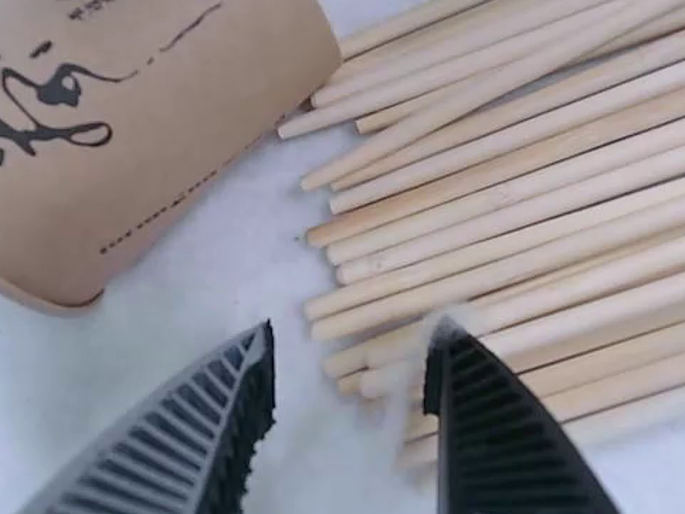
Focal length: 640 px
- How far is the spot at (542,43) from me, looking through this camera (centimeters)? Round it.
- About 13 cm.
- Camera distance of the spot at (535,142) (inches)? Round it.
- I'd estimate 5 in.
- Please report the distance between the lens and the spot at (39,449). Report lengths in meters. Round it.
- That's 0.16 m.
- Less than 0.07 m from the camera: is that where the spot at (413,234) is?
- Nope.
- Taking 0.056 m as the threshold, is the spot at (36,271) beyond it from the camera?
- Yep.
